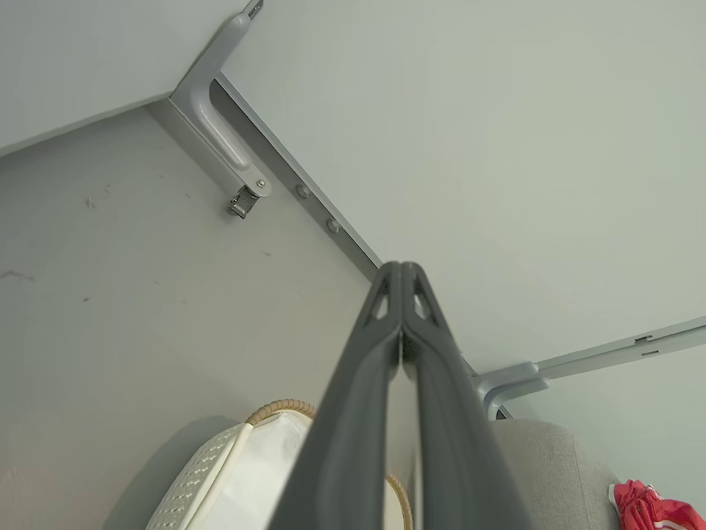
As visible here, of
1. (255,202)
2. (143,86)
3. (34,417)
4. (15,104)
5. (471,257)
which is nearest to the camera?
(15,104)

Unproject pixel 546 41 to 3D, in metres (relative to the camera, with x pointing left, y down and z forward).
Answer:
(-0.253, -0.295, 0.435)

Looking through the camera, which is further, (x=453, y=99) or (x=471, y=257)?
(x=471, y=257)

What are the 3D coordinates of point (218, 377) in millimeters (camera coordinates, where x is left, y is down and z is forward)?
(173, 146, 491)

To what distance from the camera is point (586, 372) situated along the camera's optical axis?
777 mm

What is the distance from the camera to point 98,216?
454mm

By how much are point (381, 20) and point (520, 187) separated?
0.328 m

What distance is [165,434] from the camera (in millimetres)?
424

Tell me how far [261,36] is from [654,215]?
68.1cm

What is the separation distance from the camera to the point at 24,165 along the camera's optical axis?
41.3 centimetres

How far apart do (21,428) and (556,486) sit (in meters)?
0.647

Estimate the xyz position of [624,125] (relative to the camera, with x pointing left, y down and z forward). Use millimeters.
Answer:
(-388, -200, 465)

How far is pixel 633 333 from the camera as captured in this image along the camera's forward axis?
68.3cm

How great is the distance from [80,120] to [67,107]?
3.9cm

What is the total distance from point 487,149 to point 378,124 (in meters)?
0.179

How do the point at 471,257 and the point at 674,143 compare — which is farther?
the point at 471,257

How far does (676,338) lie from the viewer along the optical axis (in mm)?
662

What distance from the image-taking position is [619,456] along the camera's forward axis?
91.8cm

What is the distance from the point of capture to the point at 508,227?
24.29 inches

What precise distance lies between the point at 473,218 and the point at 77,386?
587mm

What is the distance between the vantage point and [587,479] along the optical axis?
1.678 ft

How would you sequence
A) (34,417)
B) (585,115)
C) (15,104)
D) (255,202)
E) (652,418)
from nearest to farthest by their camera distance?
(15,104) → (34,417) → (585,115) → (255,202) → (652,418)

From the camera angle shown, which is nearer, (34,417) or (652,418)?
(34,417)
